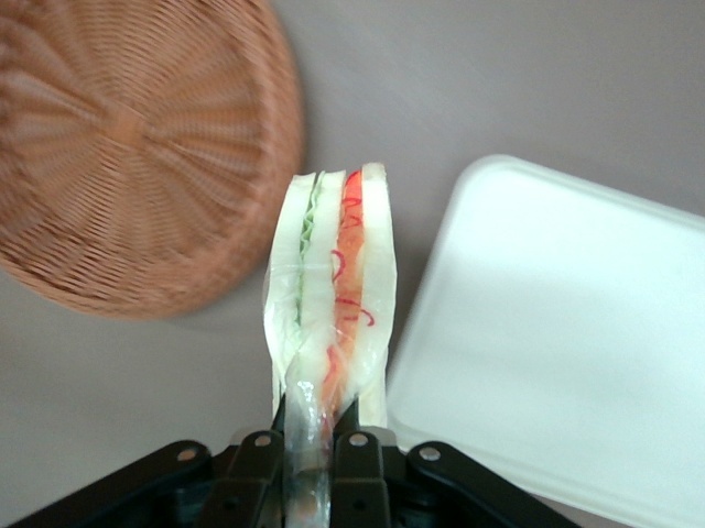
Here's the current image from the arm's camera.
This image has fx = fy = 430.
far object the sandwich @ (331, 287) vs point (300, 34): point (300, 34)
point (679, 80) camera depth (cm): 30.5
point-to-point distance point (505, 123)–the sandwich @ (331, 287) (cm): 24.3
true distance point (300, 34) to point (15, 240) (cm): 28.0
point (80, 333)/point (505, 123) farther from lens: point (80, 333)
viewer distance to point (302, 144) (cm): 34.1
